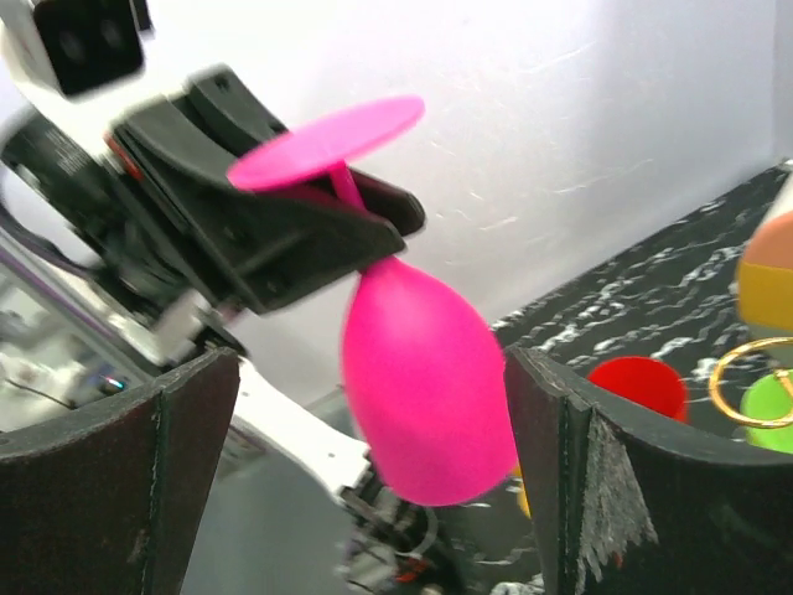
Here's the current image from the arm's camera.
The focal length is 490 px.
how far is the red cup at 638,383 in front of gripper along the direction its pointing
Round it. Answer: 15 centimetres.
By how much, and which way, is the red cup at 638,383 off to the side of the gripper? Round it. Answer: Right 24 centimetres.
